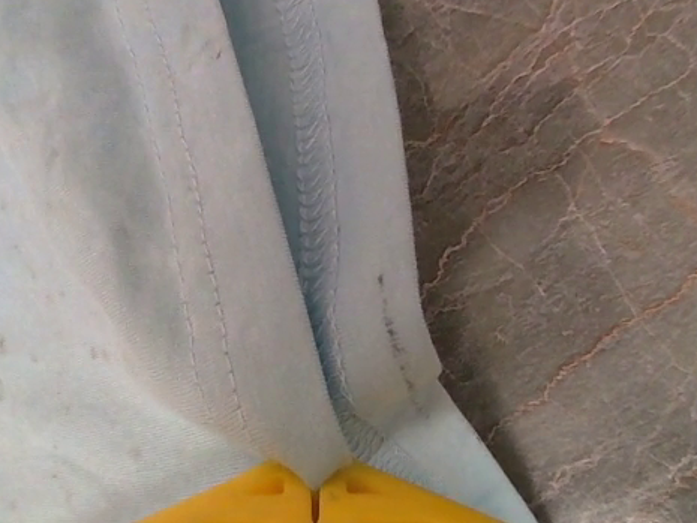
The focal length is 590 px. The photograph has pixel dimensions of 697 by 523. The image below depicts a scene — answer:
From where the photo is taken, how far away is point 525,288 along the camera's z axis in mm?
128

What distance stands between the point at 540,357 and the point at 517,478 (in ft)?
0.10

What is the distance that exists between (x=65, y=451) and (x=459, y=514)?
13.2cm

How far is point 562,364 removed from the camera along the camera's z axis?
0.13 m

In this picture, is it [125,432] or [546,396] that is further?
[125,432]

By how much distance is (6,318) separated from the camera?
0.16 m

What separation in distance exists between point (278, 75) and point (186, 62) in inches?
0.74

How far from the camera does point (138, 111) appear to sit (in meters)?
0.13

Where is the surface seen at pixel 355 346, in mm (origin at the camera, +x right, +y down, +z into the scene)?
(1, 16, 113)

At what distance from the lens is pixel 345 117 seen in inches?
4.53

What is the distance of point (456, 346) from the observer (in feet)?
0.44

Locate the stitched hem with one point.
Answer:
(240,207)

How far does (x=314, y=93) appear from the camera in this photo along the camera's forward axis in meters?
0.11

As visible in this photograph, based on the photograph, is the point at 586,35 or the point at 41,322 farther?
the point at 41,322

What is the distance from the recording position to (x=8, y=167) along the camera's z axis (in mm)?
147

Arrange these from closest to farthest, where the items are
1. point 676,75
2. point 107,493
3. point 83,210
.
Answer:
point 676,75
point 83,210
point 107,493

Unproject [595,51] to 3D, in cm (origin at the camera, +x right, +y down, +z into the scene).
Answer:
(4.8, -4.1, 11.6)

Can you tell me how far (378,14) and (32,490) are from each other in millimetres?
163
